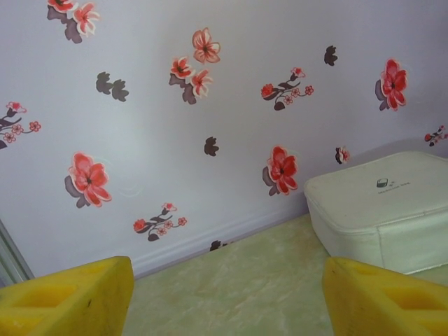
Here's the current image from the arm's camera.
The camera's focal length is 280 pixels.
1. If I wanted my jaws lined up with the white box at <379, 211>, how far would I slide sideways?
Right by 22.6 cm
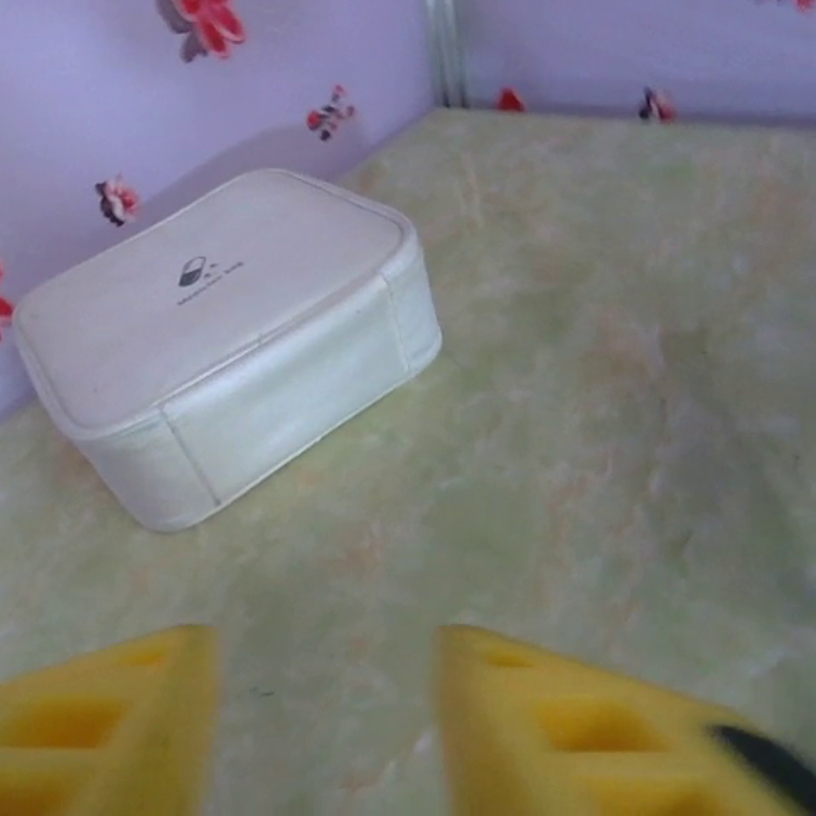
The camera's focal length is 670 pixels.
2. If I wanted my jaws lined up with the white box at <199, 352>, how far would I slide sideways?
Left by 7.4 cm
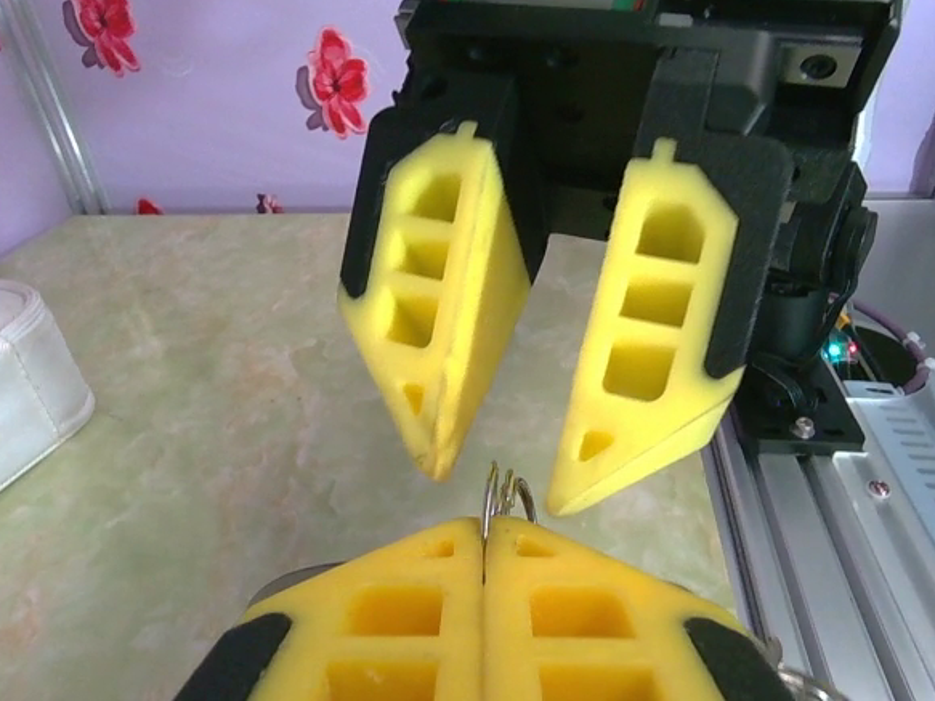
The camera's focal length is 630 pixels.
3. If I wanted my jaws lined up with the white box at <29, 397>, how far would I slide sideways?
Left by 28.6 cm
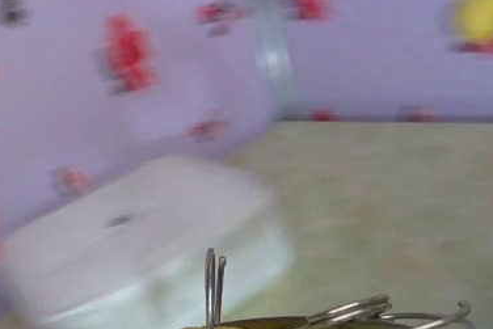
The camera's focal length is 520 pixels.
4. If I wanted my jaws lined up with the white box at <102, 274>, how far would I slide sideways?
Left by 9.5 cm
